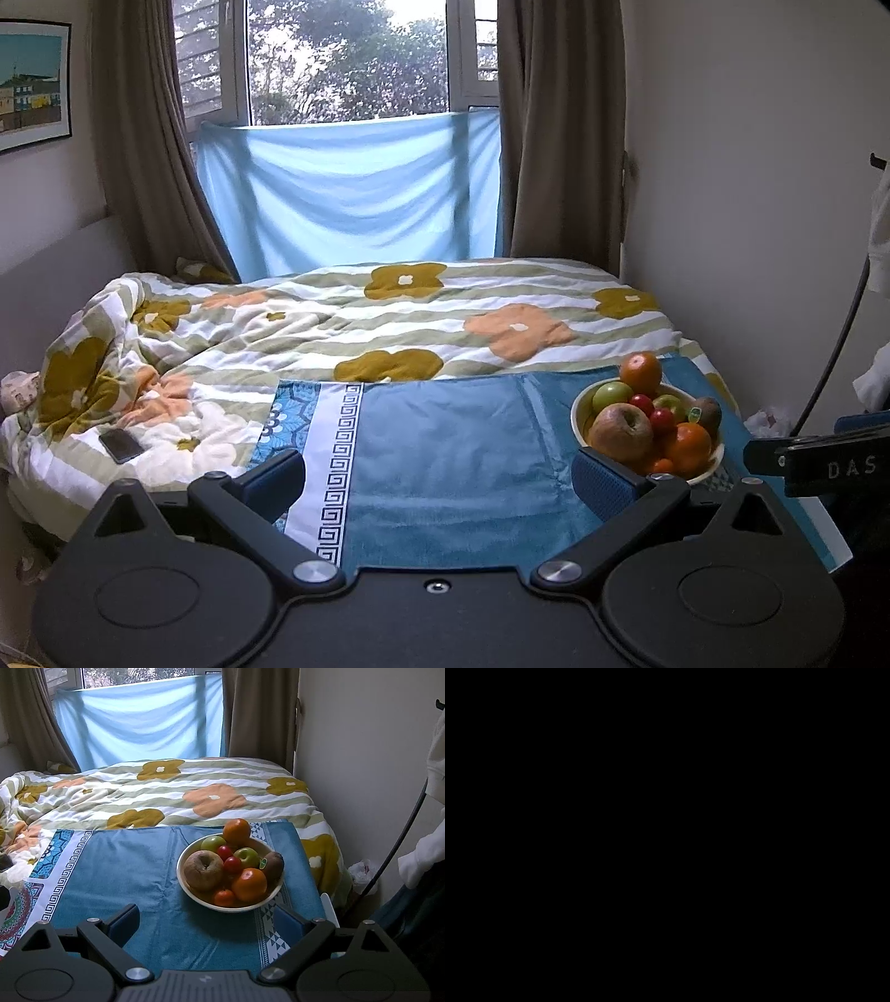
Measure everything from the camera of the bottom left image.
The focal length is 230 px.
Give the 3D distance separating the flowered duvet at pixel <170, 795> and the blue cloth at pixel <140, 872>. I need it in meters. Digits only.

0.685

What's the depth to the blue cloth at pixel <140, 872> in meters? Digits only.

0.470

Jaw opening for the kiwi at pixel <273, 865> in meters? Digits only.

0.043

What's the grasp width for the brown wrinkled apple at pixel <203, 871> in meters? Digits only.

0.069

Is the kiwi at pixel <273, 865> or the flowered duvet at pixel <170, 795> the nearer one?

kiwi

